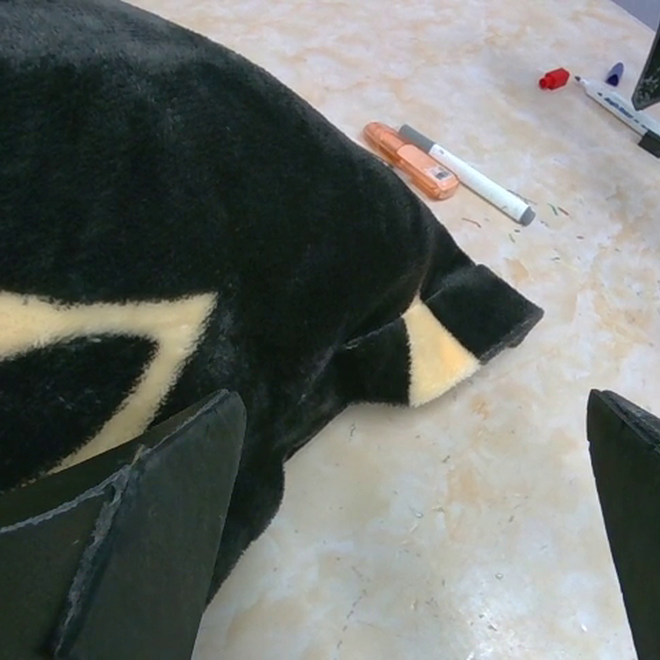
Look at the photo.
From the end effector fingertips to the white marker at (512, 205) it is 11.9 inches.
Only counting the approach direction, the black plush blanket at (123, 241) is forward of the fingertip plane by 0.9 inches.
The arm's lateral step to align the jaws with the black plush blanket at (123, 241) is 2.6 inches to the left.
